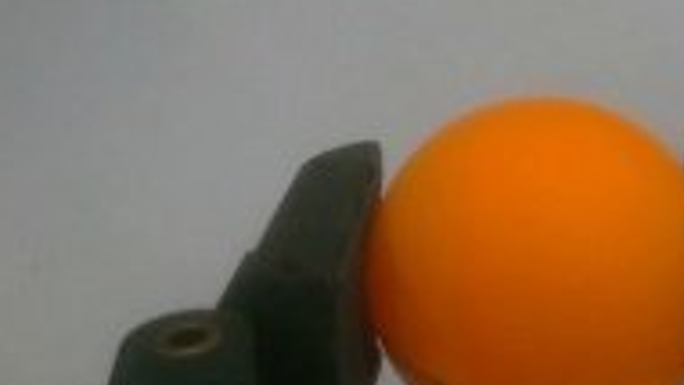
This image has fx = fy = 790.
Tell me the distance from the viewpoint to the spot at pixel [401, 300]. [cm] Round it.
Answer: approx. 8 centimetres
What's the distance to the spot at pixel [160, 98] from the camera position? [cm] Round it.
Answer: approx. 23 centimetres
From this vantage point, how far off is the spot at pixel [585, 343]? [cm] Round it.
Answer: approx. 7 centimetres
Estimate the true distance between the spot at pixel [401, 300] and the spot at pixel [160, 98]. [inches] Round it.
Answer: approx. 7 inches
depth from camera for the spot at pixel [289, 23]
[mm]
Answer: approx. 245 millimetres
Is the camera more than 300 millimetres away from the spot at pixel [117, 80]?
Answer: no
